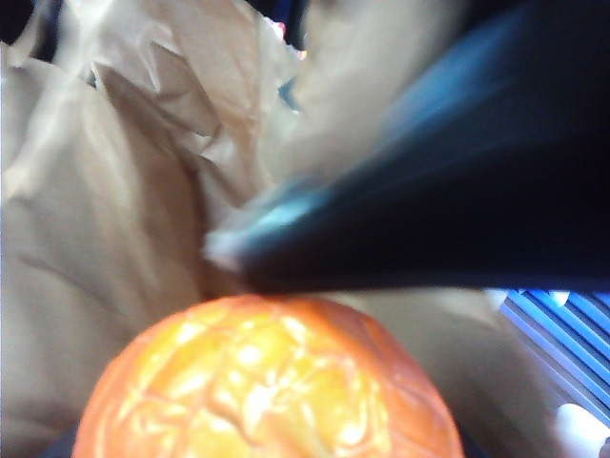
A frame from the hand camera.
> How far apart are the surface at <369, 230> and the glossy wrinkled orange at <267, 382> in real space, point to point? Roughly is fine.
Approximately 3 cm.
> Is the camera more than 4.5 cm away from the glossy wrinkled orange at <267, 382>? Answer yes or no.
Yes.
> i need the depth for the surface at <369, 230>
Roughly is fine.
Approximately 8 cm.
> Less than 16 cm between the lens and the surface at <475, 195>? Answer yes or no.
Yes.
